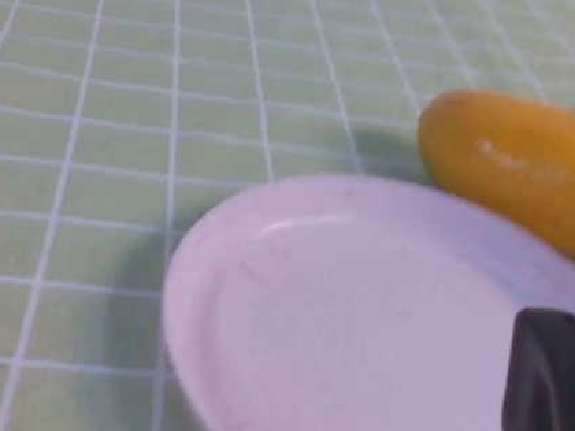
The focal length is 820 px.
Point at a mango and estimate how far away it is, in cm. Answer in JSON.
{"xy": [545, 164], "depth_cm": 37.5}
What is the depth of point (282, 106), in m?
0.47
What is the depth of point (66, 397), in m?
0.27
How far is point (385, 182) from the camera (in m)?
0.38
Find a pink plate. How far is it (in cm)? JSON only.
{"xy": [341, 308], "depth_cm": 33.3}
